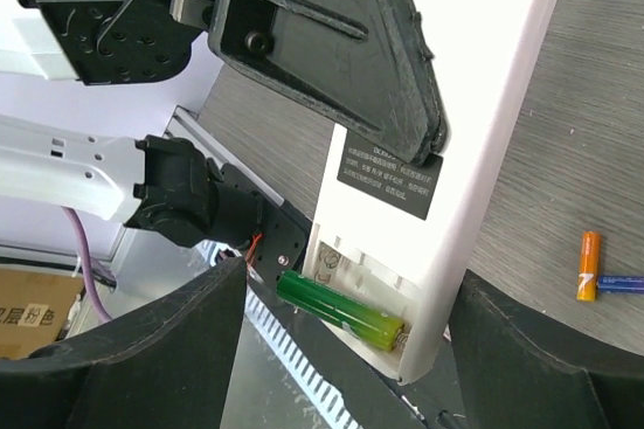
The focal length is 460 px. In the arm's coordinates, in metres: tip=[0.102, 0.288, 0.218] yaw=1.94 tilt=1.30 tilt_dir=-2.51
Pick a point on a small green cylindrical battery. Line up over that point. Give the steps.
Small green cylindrical battery: pixel (380, 330)
Where the gripper would land: (343, 274)
Gap right in the picture: about 0.017 m
Gap up in the picture: about -0.019 m
Picture right, in the arm's axes = (cos(yaw), sin(yaw)) = (cos(1.94), sin(1.94)) = (-0.361, 0.933)
Picture up, in the arm's axes = (-sin(yaw), cos(yaw)) = (-0.933, -0.361)
Move = gap right * picture right + gap up * picture up = 0.017 * (-0.361, 0.933) + (-0.019) * (-0.933, -0.361) = (0.012, 0.023) m
New position = tip + move = (0.102, 0.288) + (0.012, 0.023) = (0.114, 0.311) m
Distance to move = sqrt(0.012^2 + 0.023^2) = 0.026 m
Lined up before moving (within 0.02 m)? 0.026 >= 0.02, so no
